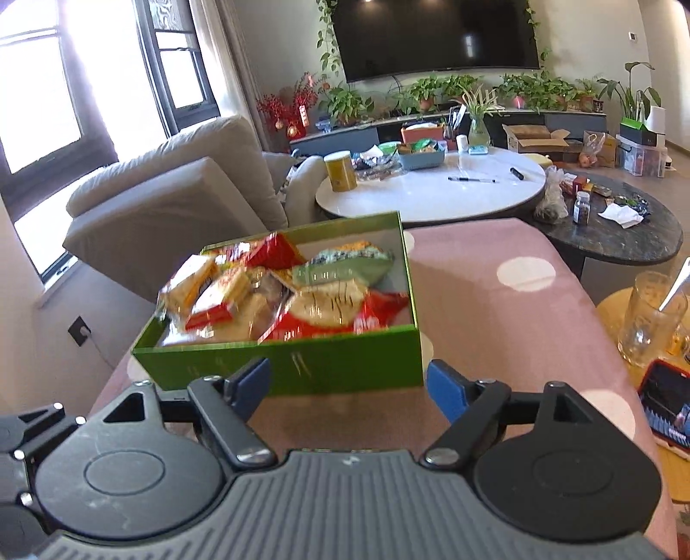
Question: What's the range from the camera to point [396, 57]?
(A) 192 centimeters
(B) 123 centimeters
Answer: A

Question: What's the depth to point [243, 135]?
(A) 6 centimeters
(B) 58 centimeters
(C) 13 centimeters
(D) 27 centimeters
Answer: B

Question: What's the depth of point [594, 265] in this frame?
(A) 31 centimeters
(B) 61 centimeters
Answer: B

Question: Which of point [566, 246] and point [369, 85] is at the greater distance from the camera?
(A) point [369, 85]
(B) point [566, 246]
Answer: A

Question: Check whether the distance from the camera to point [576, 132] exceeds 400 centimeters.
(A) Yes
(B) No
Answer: B

